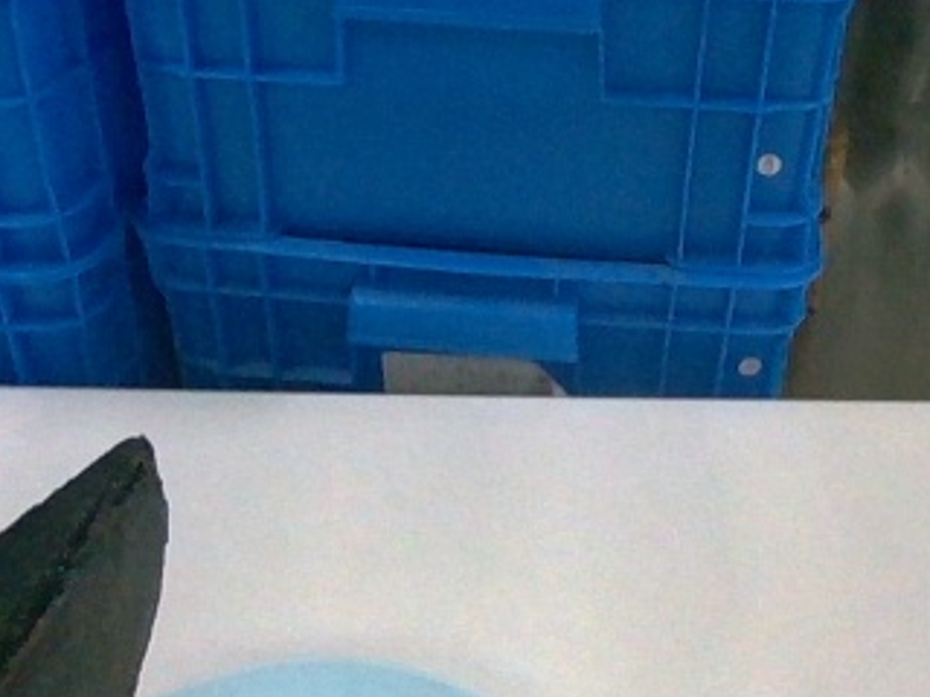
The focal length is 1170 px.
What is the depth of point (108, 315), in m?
0.53
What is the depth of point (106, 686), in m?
0.09
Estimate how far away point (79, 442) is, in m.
0.47
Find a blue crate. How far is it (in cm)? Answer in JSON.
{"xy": [393, 74], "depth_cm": 48.2}
